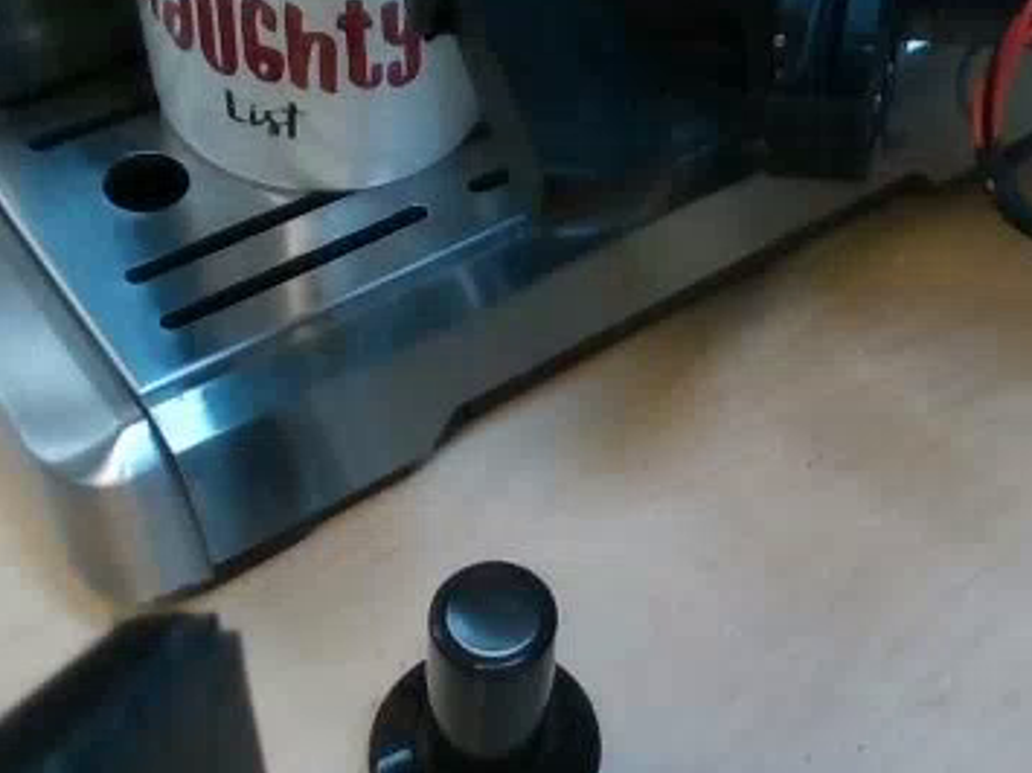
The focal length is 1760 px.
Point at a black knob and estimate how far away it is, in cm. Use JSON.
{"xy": [481, 739], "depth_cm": 35.7}
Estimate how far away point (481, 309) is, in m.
0.405
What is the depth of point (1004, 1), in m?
0.358
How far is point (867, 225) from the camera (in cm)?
50.8
